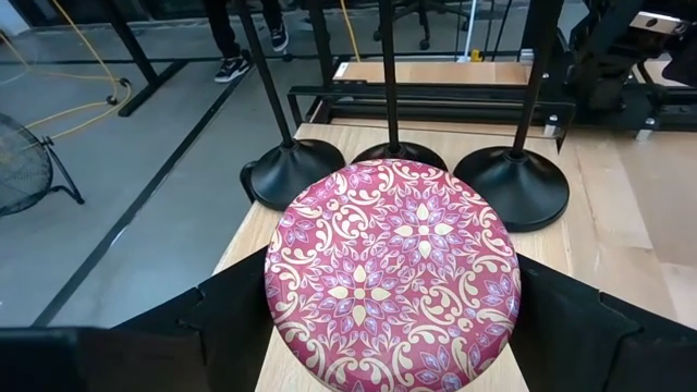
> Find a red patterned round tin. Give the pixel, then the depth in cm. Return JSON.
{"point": [393, 271], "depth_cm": 8.5}
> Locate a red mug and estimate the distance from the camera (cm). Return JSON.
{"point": null, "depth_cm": null}
